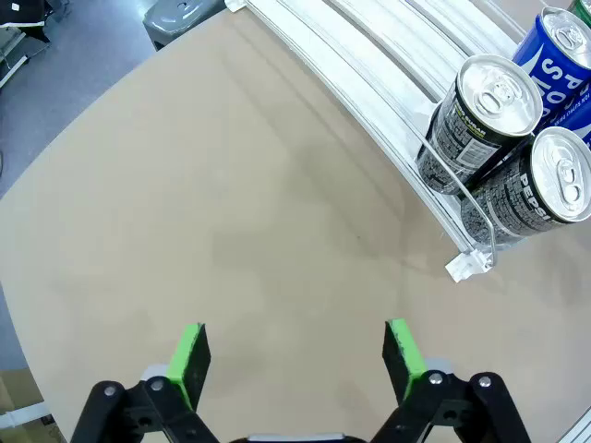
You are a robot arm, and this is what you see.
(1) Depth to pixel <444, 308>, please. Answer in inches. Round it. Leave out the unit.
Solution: 10
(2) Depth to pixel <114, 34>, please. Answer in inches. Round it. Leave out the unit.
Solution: 58
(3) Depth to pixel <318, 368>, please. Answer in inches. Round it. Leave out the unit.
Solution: 10
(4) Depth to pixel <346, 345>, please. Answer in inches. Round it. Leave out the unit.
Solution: 10
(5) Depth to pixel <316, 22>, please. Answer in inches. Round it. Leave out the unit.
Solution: 12
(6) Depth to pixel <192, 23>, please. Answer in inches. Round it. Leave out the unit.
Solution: 36
